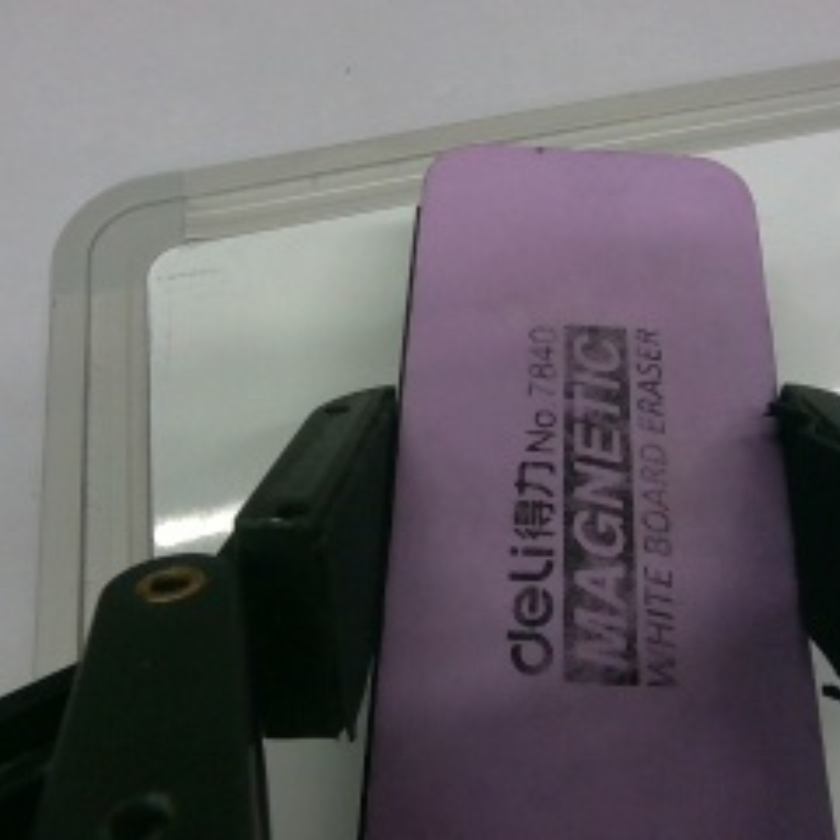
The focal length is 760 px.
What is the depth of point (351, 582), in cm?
7.3
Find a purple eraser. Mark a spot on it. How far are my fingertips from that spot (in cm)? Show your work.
Where the fingertips would meet: pixel (579, 471), depth ≈ 11.4 cm
Purple eraser: pixel (600, 708), depth ≈ 7.6 cm
Forward = object depth - fingertip depth = 7.6 - 11.4 = -3.8 cm
Right of the fingertips ≈ -0.1 cm
Down from the fingertips ≈ 2.1 cm
Straight-line distance = sqrt(forward^2 + right^2 + down^2) = sqrt((-3.8)^2 + (-0.1)^2 + 2.1^2) = 4.3 cm
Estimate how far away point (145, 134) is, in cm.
17.2
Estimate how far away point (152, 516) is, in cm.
12.4
